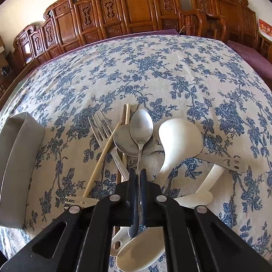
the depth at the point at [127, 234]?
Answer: 0.093 m.
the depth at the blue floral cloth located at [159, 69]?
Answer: 0.242 m.
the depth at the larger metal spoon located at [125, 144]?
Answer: 0.149 m.
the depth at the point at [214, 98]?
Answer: 0.178 m.
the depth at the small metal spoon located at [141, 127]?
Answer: 0.154 m.
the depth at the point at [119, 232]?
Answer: 0.093 m.
